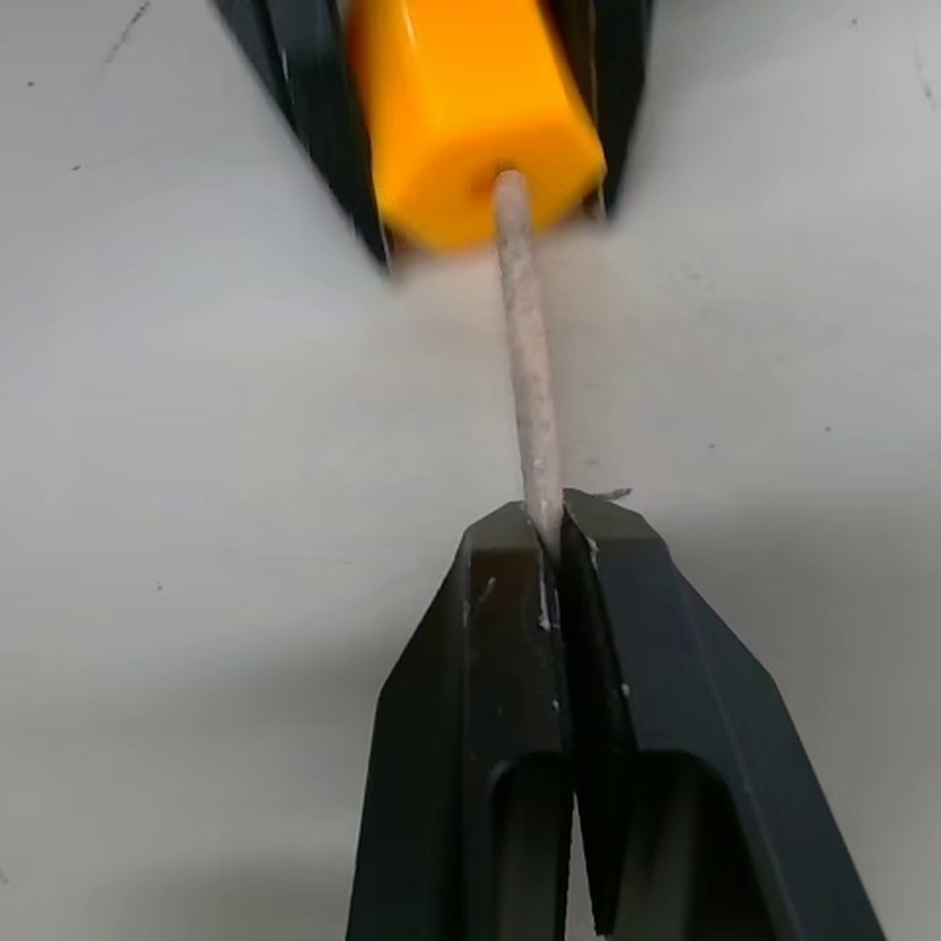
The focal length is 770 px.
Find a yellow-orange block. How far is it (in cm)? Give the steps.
Position in the image: (463, 79)
Edges: (368, 131), (577, 94)
Apparent size = sqrt((577 - 368)^2 + (131 - 94)^2) = 212 px
Actual size ≈ 2.7 cm
Depth = focal length * actual size / apparent size = 770 * 2.7 / 212 = 9.8 cm
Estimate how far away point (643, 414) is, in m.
0.10
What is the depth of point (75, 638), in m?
0.10
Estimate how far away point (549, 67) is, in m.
0.09
